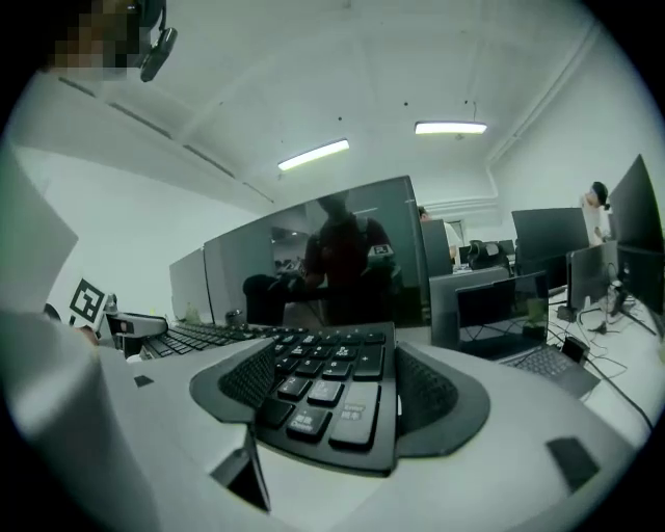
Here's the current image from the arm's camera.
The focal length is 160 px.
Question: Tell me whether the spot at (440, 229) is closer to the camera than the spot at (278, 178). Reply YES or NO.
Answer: YES.

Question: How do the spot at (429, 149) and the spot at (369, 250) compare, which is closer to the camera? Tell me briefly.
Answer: Closer: the spot at (369, 250)

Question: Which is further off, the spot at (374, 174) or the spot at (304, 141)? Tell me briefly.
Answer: the spot at (374, 174)

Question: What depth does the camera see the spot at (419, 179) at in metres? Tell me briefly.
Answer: It's 2.79 meters away.

